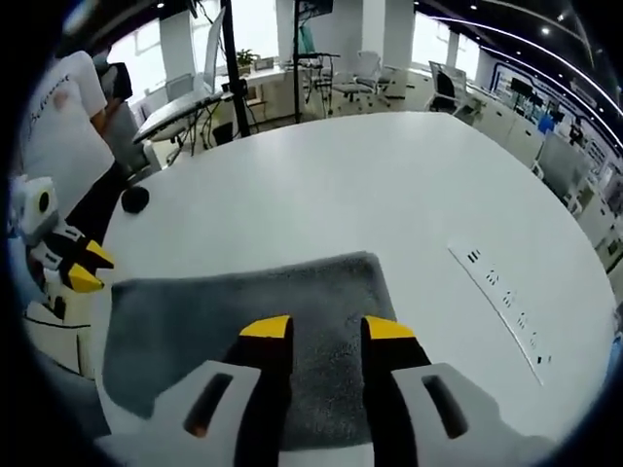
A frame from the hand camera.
If I'm looking through this camera, how far away is the spot at pixel (177, 91)? A rough figure will do. Tell me briefly.
Answer:
Maybe 1.64m.
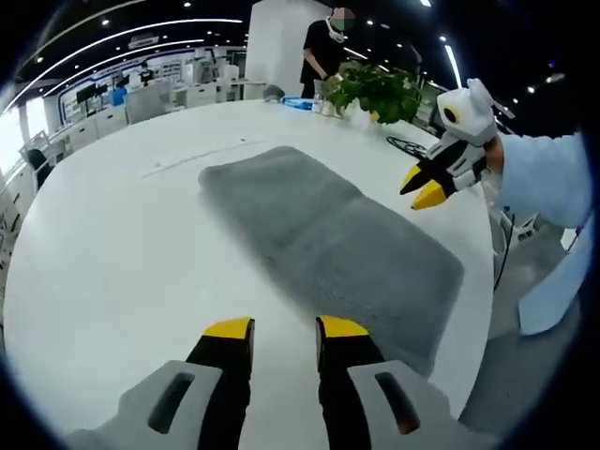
If I'm looking through this camera, how far away is the spot at pixel (384, 299)? A rough figure will do. Tell me briefly.
Answer:
Maybe 0.16m.
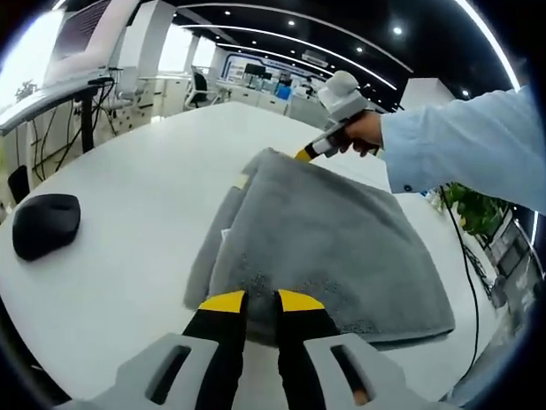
If I'm looking through this camera, how far away is the spot at pixel (372, 89)? A rough figure will do. Tell me briefly.
Answer:
Maybe 4.59m.
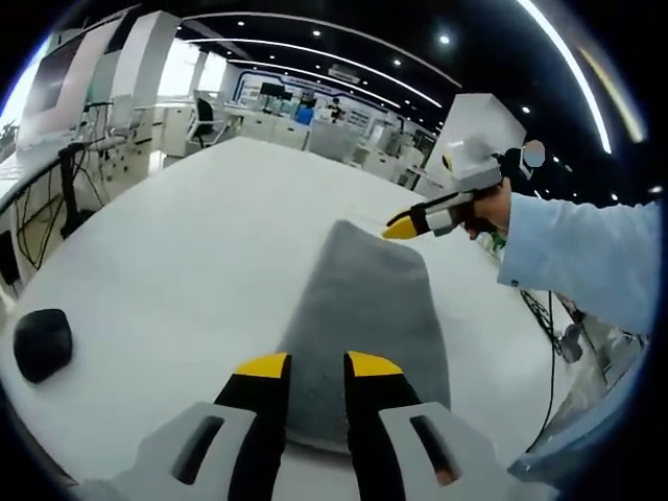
If I'm looking through this camera, how far away is the spot at pixel (444, 100)? A rough figure will do. Tell me briefly.
Answer:
Maybe 3.91m.
